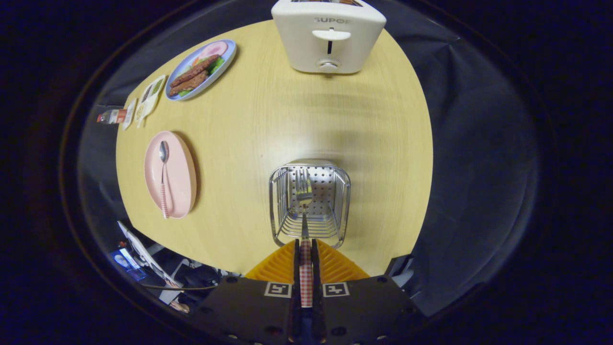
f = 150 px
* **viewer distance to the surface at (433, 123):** 22.6cm
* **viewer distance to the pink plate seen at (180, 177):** 24.5cm
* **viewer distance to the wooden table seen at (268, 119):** 23.6cm
